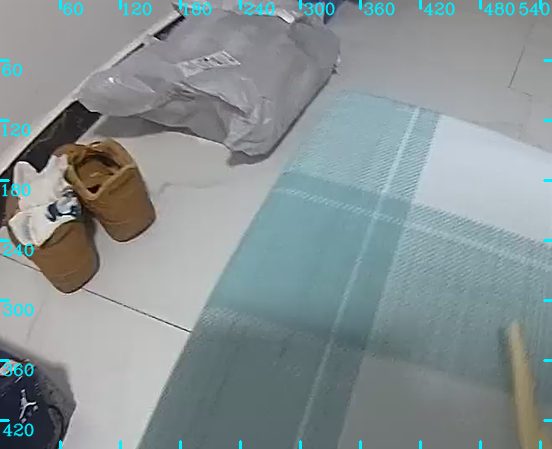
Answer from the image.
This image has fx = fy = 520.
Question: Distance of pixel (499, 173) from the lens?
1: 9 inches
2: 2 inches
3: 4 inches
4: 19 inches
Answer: 1: 9 inches

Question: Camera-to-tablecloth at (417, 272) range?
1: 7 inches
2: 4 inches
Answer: 1: 7 inches

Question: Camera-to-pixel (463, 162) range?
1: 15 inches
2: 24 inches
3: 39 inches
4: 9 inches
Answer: 4: 9 inches

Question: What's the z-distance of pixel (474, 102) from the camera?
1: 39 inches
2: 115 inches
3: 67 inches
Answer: 1: 39 inches

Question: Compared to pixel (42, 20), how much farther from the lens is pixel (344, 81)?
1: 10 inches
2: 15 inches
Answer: 1: 10 inches

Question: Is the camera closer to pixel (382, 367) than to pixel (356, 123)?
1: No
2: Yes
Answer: 2: Yes

